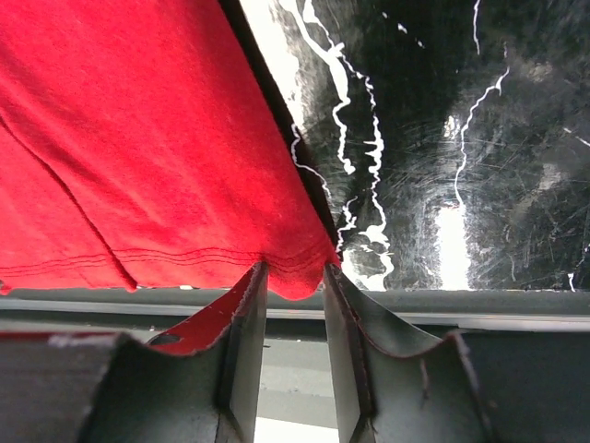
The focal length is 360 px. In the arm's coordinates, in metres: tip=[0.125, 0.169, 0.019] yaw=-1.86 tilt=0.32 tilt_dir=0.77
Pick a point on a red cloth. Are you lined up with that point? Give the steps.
Red cloth: at (148, 174)
Spot straight below the gripper: (294, 272)
Gap right in the image ≈ -0.059 m
Gap up in the image ≈ 0.036 m
Image right, in the arm's axes = (cos(yaw), sin(yaw)) = (cos(-1.86), sin(-1.86)) = (-0.285, -0.958)
Image up, in the arm's axes = (-sin(yaw), cos(yaw)) = (0.958, -0.285)
Move = gap right * image right + gap up * image up = -0.059 * (-0.285, -0.958) + 0.036 * (0.958, -0.285) = (0.051, 0.046) m
Target = tip + move = (0.125, 0.169) + (0.051, 0.046) = (0.176, 0.215) m
Length of the move = sqrt(0.051^2 + 0.046^2) = 0.069 m
Lined up (within 0.02 m)? 0.069 >= 0.02, so no
